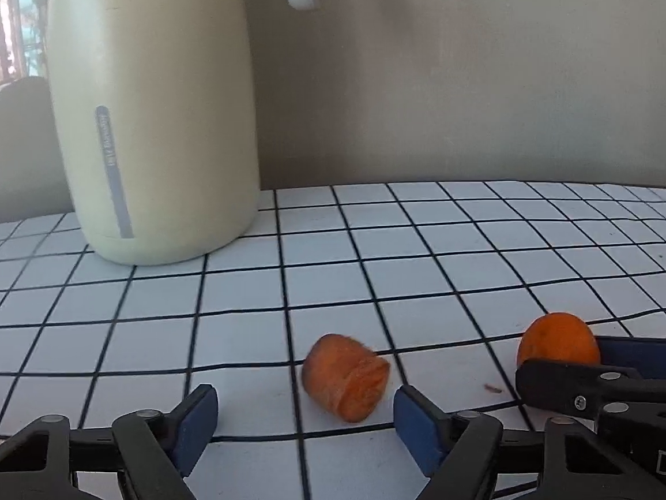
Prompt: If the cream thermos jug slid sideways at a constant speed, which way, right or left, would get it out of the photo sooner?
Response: left

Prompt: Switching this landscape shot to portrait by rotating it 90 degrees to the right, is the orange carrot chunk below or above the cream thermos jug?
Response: below

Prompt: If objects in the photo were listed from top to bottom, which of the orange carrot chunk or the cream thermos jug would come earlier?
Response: the cream thermos jug

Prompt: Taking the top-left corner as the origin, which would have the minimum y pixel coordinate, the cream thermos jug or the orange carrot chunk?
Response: the cream thermos jug

